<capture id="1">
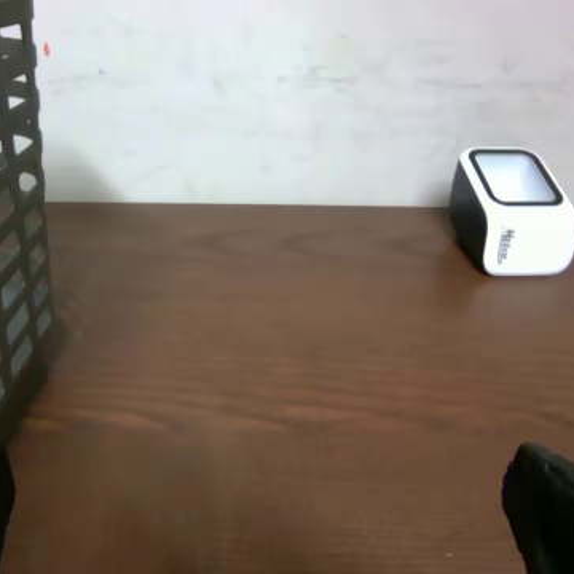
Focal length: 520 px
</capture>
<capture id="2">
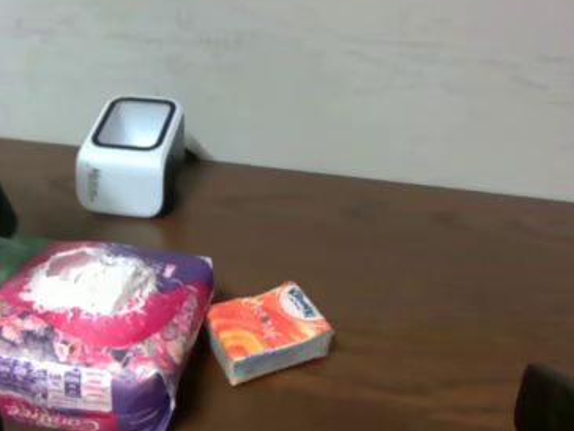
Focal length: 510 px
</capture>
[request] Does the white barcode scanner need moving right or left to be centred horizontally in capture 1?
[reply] Left.
